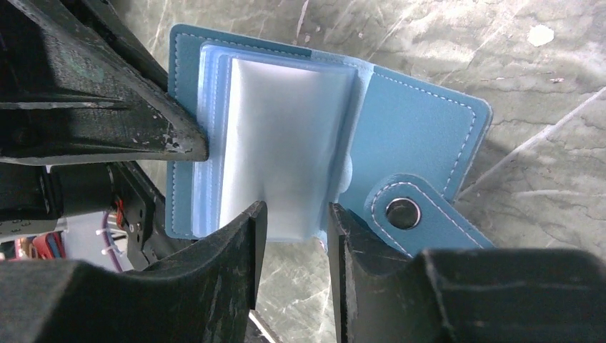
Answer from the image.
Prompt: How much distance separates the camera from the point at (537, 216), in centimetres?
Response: 11.5cm or so.

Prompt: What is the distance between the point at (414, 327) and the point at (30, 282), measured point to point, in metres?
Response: About 0.046m.

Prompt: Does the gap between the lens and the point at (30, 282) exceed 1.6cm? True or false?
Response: True.

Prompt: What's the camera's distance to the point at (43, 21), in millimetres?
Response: The point at (43, 21) sits about 105mm away.

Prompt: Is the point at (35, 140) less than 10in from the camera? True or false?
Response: True.

